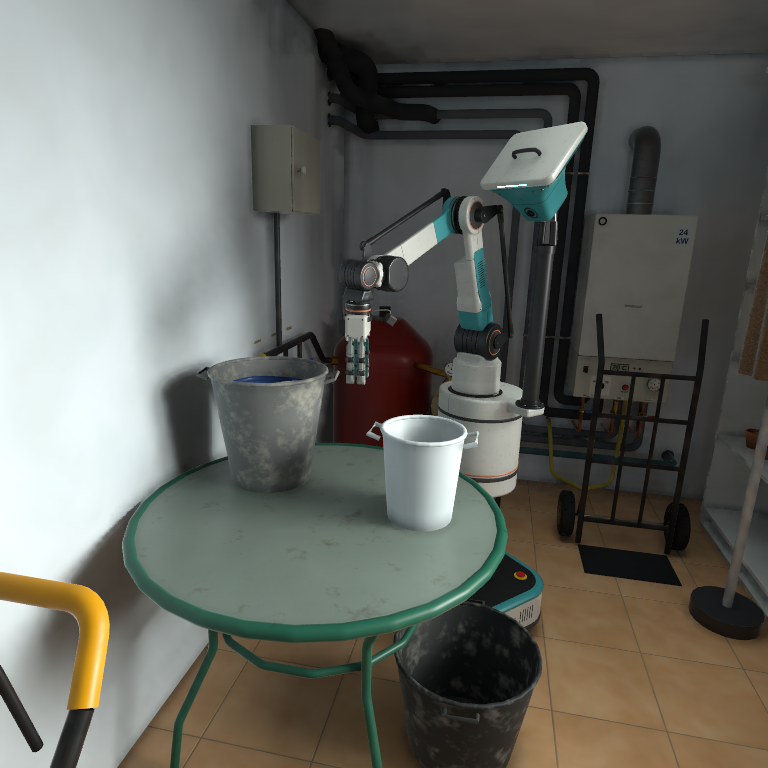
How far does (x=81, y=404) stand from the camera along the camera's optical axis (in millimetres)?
1260

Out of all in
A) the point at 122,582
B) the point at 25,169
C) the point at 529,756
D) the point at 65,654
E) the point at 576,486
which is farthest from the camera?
the point at 576,486

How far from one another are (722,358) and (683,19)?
1644mm

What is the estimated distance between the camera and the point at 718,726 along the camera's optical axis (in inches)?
66.44

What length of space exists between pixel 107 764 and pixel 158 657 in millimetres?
276

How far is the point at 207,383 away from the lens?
5.953 feet

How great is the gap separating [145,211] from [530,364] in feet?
3.83

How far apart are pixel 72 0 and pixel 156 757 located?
1868mm

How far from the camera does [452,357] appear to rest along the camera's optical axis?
3.28 meters

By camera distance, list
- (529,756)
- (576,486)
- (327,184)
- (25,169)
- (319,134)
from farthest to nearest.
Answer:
(576,486) > (327,184) > (319,134) > (529,756) > (25,169)

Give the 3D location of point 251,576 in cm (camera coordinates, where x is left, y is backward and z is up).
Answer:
(28.4, -118.8, -41.3)

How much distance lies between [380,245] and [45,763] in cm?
266.6

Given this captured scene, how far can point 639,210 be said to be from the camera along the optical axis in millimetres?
2673

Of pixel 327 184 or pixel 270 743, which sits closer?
pixel 270 743

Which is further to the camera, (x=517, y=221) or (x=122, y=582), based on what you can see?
(x=517, y=221)

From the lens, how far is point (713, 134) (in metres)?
2.74

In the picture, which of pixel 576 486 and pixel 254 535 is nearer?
pixel 254 535

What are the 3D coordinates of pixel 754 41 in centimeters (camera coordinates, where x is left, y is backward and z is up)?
(-165.6, -247.6, 153.1)

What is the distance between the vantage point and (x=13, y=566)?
3.644ft

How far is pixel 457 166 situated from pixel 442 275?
0.59 m

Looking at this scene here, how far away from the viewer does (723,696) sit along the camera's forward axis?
5.907 ft

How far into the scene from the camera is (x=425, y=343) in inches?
112.36

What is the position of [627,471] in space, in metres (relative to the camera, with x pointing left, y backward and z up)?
(-1.422, -3.236, -0.511)
